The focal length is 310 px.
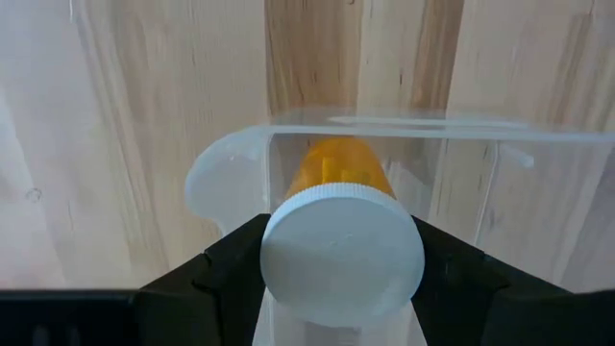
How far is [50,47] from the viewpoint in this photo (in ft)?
0.49

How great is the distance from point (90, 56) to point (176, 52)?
4.3 centimetres

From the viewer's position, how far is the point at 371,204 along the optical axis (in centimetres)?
7.4

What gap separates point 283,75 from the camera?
0.503 feet

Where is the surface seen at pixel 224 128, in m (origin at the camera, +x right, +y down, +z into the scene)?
(-0.045, -0.025, 0.163)

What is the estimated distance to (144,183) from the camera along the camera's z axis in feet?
0.57

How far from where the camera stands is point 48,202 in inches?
7.11

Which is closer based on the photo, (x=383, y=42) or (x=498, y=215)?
(x=383, y=42)

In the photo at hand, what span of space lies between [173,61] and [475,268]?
0.15 m

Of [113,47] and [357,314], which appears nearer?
[357,314]

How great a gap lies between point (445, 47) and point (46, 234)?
0.817 feet

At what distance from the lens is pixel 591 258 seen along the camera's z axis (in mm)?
186

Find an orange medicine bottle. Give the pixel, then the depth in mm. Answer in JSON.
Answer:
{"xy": [336, 163], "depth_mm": 104}

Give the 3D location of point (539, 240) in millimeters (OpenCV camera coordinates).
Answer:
(137, 39, 183)

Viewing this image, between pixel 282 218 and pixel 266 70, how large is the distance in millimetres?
99

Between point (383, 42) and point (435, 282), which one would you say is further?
point (383, 42)

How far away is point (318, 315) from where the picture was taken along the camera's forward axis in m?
0.08

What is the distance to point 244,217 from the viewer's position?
181 mm
